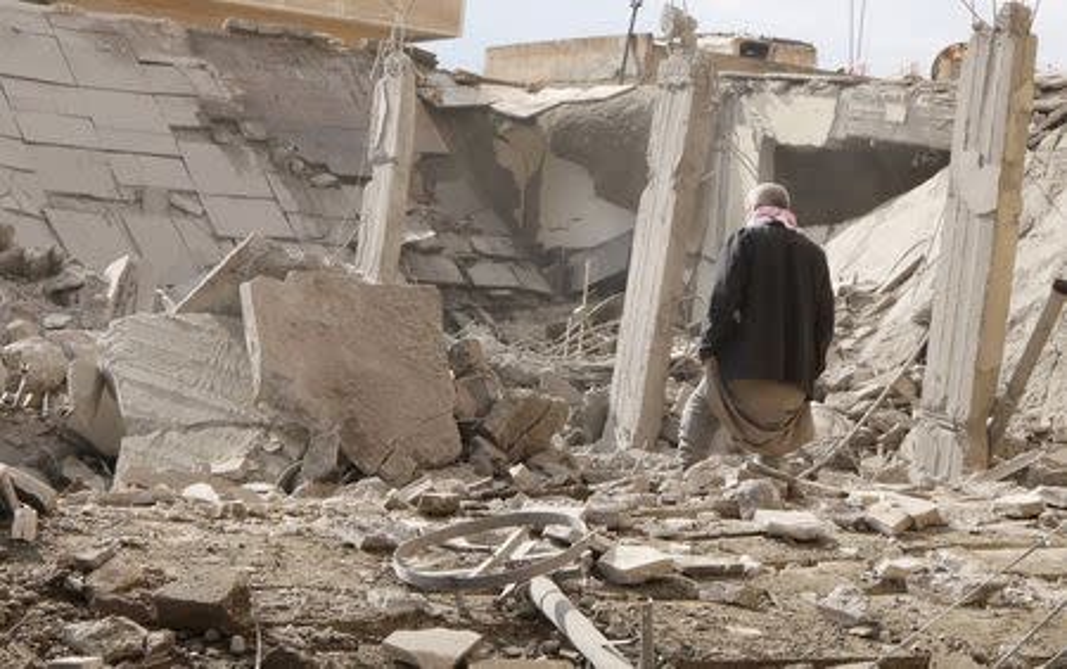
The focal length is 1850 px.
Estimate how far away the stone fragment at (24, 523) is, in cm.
452.3
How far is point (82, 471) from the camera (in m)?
9.668
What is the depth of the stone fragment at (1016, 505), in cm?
671.9
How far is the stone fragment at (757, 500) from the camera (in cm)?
625.0
